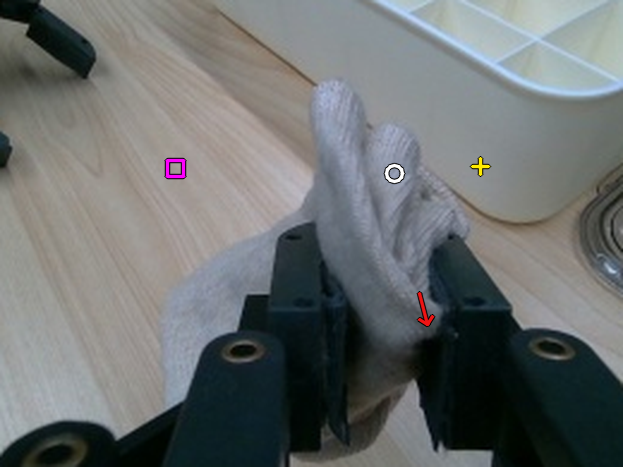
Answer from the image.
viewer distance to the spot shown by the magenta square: 268 mm
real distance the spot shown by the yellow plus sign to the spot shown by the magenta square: 149 mm
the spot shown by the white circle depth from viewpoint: 90 mm
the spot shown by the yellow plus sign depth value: 215 mm
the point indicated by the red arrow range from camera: 79 mm
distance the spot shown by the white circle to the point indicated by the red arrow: 27 mm
